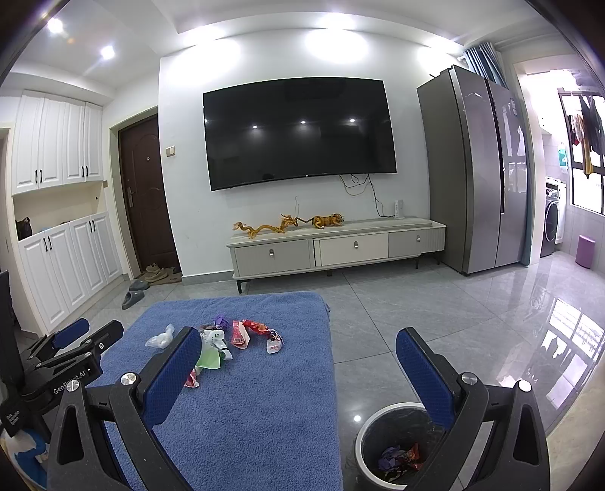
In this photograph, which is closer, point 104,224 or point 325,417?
point 325,417

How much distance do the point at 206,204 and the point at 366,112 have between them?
1.586m

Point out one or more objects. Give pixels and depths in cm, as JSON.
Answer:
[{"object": "round bin", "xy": [373, 422], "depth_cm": 44.6}]

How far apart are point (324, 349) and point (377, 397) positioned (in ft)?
1.829

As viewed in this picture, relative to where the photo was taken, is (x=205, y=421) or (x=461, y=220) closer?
(x=205, y=421)

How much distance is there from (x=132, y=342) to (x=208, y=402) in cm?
34.5

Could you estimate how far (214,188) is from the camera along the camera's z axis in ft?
5.737

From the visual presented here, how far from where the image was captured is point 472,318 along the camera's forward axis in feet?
3.604

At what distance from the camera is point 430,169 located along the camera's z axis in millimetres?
1828

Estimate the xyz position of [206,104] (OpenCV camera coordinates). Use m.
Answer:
(-0.768, -1.328, 1.489)

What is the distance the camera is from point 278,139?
1.657 meters

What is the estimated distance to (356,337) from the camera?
116.9 centimetres

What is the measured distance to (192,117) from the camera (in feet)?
5.195

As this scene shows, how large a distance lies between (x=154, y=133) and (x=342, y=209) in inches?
94.65

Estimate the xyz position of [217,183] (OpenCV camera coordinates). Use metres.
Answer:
(-0.662, -0.652, 1.736)

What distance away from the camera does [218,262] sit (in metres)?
2.042

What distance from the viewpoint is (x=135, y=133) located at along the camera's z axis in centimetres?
205.0

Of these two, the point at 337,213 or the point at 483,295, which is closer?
the point at 483,295
